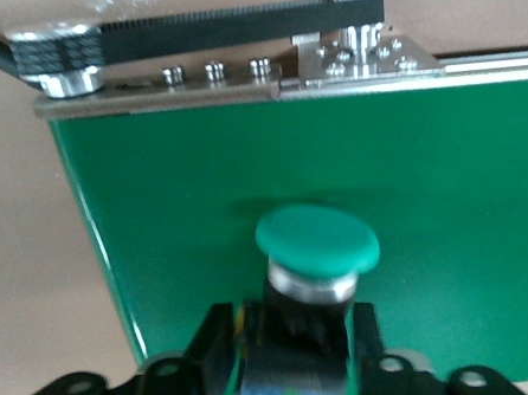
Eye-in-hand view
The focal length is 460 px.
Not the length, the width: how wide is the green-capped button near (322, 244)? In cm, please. about 4.0 centimetres
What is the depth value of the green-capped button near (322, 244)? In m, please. about 0.148 metres
